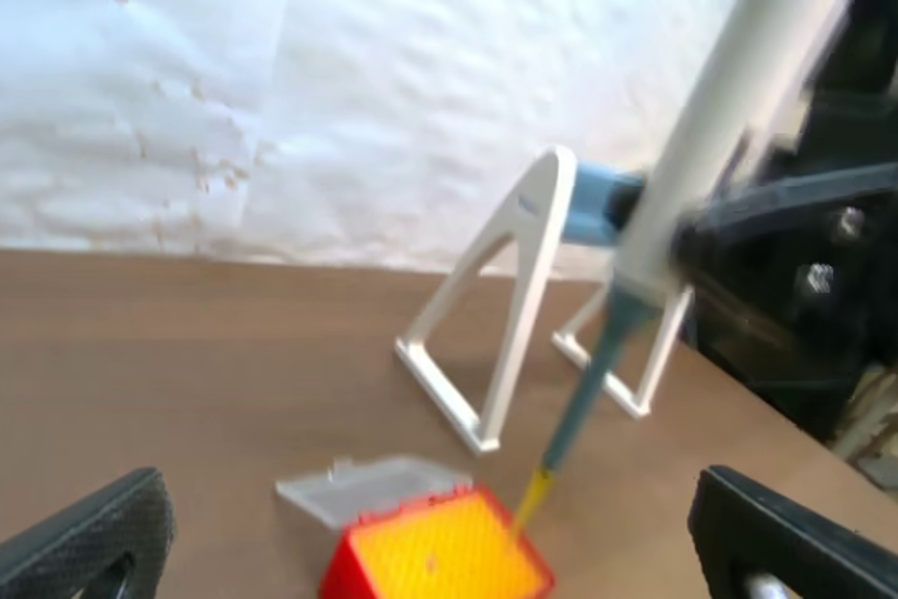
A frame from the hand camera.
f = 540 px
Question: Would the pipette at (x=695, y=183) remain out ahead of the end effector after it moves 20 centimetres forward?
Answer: no

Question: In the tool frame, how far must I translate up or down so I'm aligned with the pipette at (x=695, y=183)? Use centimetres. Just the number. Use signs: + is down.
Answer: -3.2

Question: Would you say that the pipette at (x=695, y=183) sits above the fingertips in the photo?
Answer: yes

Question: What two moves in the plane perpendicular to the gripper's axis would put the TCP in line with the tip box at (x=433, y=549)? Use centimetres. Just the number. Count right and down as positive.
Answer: [-0.1, 21.2]

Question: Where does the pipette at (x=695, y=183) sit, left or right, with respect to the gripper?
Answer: right

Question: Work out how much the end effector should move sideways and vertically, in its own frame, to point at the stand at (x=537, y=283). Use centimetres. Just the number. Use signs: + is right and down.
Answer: [8.1, 12.3]

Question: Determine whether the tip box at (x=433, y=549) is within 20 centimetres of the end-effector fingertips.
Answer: no

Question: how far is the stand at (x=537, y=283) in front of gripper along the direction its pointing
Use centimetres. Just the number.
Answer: 36.3

